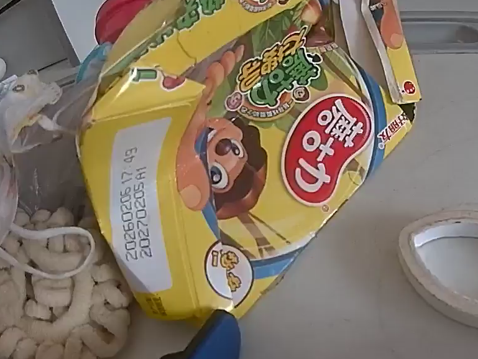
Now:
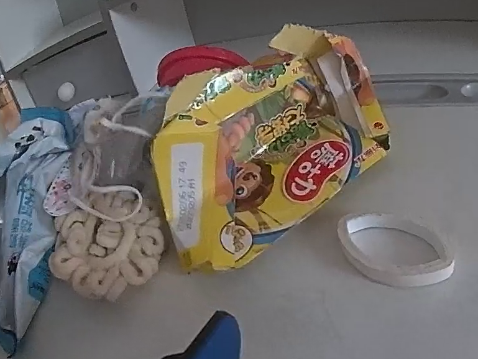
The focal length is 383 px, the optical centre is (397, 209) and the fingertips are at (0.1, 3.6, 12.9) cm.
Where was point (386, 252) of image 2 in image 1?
[471, 280]
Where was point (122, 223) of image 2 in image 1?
[73, 276]
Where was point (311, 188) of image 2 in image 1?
[323, 181]
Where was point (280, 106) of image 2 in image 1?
[282, 31]
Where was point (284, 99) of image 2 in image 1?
[291, 21]
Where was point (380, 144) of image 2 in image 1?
[407, 114]
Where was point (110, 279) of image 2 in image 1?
[73, 357]
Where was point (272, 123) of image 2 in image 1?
[264, 56]
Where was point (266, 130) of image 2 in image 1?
[253, 67]
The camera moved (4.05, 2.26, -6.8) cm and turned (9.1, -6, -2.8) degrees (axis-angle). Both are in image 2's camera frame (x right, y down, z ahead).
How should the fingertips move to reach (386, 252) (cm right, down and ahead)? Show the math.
Match in image 1: (471, 280)
Lens distortion: small
Corrected for the turn = (471, 280) rotated by (-9.1, 6, 2.8) degrees = (513, 353)
Disparity in x = 513 - 386 = 127 px
Pixels from centre = 513 - 397 = 116 px
Depth = (focal length * move right - pixels from centre * move ahead) / disparity = (383 * 4.05 - 116 * (-6.8)) / 127 = (1551.15 - (-788.8)) / 127 = 2339.95 / 127 = 18.4 cm
Right of the camera = (x - centre x) * depth / focal length = (386 - 397) * 18.4 / 383 = -0.5 cm
Down from the camera = (y - centre y) * depth / focal length = (252 - 209) * 18.4 / 383 = 2.1 cm
Offset = (right, down, depth) - fingertips = (-0.5, 2.1, 18.4) - (0.1, 3.6, 12.9) = (-0.6, -1.5, 5.5) cm
Would the fingertips close on that exact spot? no
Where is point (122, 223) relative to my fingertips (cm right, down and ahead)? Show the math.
Match in image 1: (73, 276)
Lens distortion: significant, but it mostly cancels in the depth
Corrected for the turn = (73, 276) rotated by (-9.1, 6, 2.8) degrees = (122, 318)
Disparity in y = 318 - 223 = 95 px
Pixels from centre = 318 - 209 = 109 px
Depth = (focal length * move down - pixels from centre * move ahead) / disparity = (383 * 2.26 - 109 * (-6.8)) / 95 = (865.58 - (-741.2)) / 95 = 1606.78 / 95 = 16.9 cm
Right of the camera: about -14.9 cm
Down from the camera: about 0.7 cm
Offset = (right, down, depth) - fingertips = (-14.9, 0.7, 16.9) - (0.1, 3.6, 12.9) = (-15.0, -2.9, 4.0) cm
Would the fingertips close on that exact spot? no
